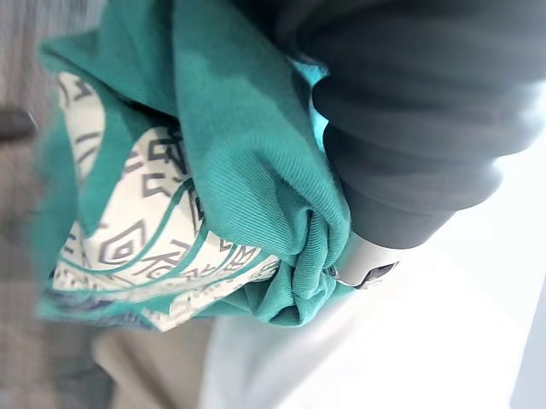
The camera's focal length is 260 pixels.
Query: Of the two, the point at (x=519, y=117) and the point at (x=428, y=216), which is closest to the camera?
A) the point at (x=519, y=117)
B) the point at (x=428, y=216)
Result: A
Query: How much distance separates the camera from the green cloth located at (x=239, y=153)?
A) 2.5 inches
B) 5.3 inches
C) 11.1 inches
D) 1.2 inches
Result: A
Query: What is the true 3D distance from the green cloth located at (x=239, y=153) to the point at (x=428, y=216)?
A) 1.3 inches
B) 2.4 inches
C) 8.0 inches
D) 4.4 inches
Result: B
